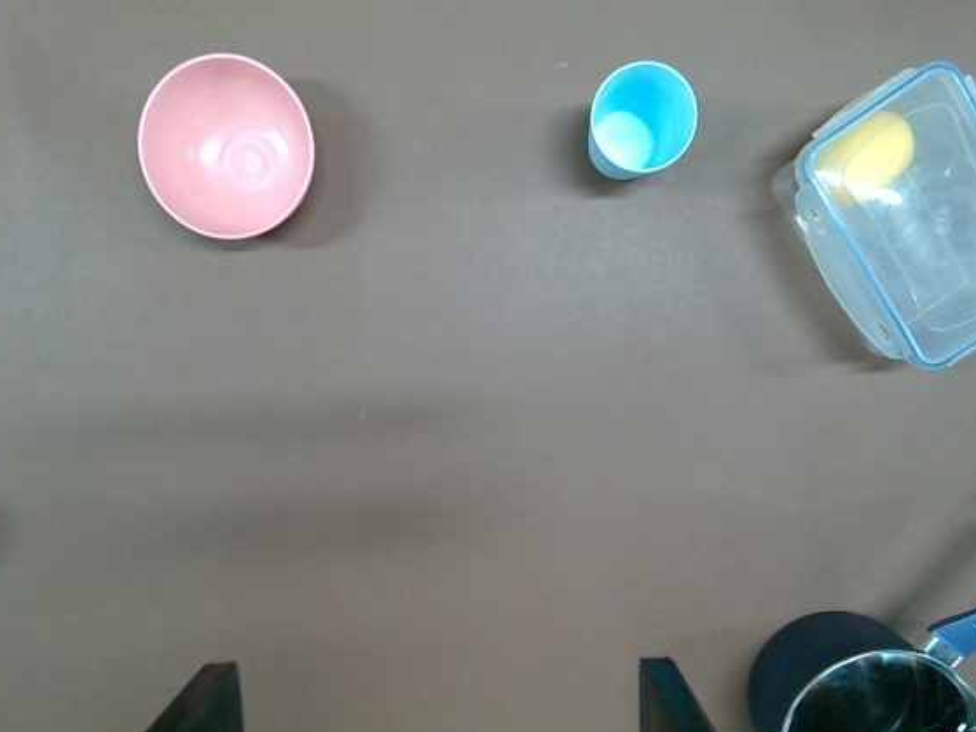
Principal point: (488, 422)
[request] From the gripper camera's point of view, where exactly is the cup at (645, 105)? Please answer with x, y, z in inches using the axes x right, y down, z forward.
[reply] (4.9, -9.9, 21.0)
